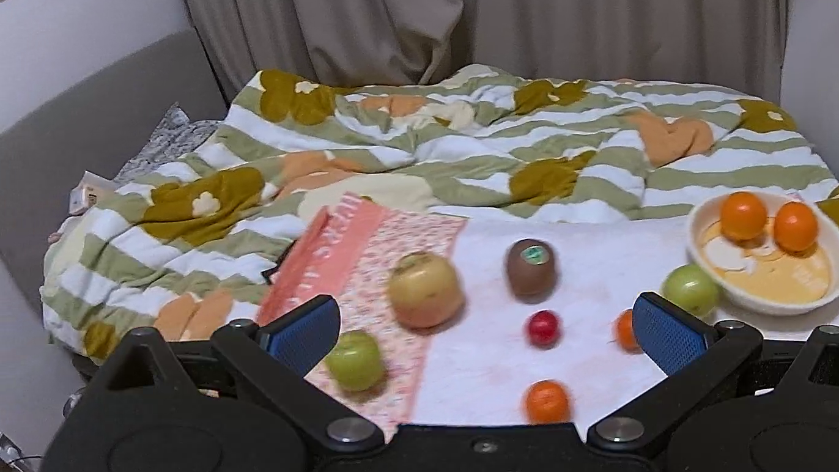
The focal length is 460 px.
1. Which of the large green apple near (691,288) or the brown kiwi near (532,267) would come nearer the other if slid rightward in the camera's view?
The brown kiwi.
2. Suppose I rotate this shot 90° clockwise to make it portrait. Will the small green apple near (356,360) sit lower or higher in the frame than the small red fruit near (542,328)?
Higher.
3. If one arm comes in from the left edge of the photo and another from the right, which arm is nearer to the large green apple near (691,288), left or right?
Right.
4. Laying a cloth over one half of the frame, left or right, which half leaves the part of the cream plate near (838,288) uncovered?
Left.
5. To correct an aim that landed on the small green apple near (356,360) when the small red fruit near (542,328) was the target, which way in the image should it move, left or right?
Right.
